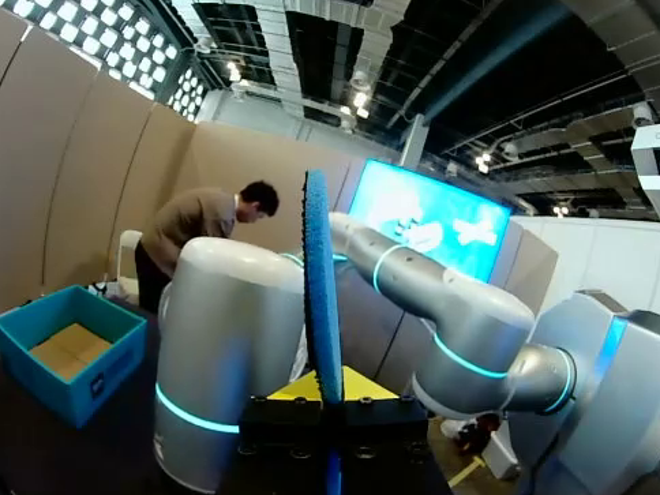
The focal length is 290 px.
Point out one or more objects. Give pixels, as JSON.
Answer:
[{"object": "insole", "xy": [321, 266]}]

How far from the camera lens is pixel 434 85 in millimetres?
4667

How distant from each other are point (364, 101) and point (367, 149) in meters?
1.53

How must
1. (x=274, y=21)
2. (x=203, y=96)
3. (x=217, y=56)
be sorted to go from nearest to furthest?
(x=274, y=21) → (x=217, y=56) → (x=203, y=96)

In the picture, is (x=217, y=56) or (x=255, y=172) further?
(x=217, y=56)

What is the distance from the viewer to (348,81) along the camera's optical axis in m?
5.47

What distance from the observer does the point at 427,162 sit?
270.56 inches

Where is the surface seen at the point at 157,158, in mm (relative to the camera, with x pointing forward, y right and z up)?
(2359, -1681, 876)

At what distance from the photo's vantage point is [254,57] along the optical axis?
17.501ft

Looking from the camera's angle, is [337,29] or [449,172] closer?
[337,29]

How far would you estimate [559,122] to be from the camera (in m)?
3.58

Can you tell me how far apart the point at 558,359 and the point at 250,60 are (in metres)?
7.29

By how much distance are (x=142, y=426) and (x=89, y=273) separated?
2.26m

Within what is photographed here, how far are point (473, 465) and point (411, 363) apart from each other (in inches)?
42.39

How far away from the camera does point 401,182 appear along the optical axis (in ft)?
6.03

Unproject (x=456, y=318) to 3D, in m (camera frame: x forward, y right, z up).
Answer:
(0.327, 0.157, -0.087)

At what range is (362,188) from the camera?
192.4 centimetres

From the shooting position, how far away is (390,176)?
1.86 meters
